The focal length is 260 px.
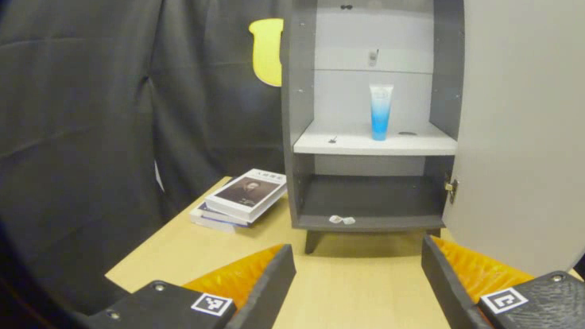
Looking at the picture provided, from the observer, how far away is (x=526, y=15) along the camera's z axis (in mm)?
168

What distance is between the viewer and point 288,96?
47.6 cm

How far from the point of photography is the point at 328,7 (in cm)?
64.4

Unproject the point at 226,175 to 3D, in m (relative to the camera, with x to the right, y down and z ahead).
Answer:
(-0.315, 0.066, 1.194)

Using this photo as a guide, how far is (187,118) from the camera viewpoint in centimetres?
110.5

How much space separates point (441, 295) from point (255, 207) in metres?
0.656

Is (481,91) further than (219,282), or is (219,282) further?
(481,91)

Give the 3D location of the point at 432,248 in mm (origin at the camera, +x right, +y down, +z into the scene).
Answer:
(78, 61, 129)

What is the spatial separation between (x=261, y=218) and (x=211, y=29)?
0.920 m

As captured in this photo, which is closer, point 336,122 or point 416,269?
point 416,269

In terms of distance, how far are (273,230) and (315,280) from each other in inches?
9.82

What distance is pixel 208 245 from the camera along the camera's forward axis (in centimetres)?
71.4

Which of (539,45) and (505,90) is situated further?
(505,90)

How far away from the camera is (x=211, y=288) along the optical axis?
0.111m

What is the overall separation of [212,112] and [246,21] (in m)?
0.479

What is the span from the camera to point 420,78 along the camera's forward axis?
26.39 inches

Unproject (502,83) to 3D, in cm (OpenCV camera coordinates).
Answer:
(31.5, -12.9, 26.9)

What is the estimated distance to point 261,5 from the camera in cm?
90.0

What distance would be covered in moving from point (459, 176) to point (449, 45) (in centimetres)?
37.9

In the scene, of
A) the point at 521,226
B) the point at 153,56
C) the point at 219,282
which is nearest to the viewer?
the point at 219,282

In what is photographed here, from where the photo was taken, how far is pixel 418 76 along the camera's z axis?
0.669 meters

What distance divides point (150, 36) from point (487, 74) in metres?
1.319

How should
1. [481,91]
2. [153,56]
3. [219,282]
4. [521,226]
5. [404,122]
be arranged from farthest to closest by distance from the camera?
[153,56]
[404,122]
[481,91]
[521,226]
[219,282]
